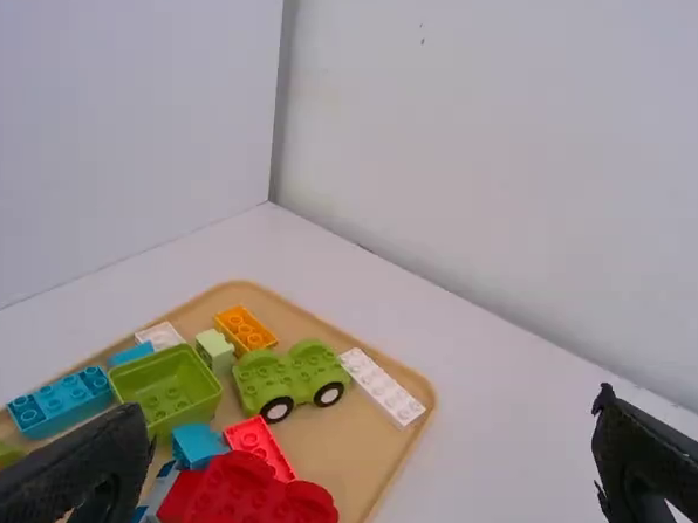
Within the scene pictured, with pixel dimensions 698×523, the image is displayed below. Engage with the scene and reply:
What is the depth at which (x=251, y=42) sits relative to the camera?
0.562 m

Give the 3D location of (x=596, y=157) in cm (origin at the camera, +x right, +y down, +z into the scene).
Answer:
(26.2, -11.1, 47.0)

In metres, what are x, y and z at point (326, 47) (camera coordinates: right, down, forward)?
(-0.030, -0.284, 0.603)

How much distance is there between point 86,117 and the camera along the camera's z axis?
0.435 m

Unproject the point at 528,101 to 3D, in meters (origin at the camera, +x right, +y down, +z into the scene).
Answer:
(0.196, -0.175, 0.487)

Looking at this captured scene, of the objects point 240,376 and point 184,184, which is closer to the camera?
point 240,376

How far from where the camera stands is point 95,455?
79 millimetres

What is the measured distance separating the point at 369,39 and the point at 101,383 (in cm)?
47.7

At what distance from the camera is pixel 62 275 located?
48.6 centimetres

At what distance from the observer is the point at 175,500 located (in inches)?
11.54

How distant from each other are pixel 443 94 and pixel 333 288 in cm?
26.8

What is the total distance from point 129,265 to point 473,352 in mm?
405

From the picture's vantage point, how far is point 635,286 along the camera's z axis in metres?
0.493

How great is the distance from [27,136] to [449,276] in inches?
19.15

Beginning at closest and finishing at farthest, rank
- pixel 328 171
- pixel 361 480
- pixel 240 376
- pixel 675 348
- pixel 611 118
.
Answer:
pixel 361 480
pixel 240 376
pixel 611 118
pixel 675 348
pixel 328 171

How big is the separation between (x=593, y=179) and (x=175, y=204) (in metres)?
0.486

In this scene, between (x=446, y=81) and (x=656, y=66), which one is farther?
(x=446, y=81)

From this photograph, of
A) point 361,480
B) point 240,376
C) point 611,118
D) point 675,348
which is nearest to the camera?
point 361,480

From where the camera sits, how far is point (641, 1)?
0.401 meters

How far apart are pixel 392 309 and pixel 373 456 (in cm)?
20.5

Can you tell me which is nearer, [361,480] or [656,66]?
[361,480]

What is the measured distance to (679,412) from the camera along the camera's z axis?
47.8cm

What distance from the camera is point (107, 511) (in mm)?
84
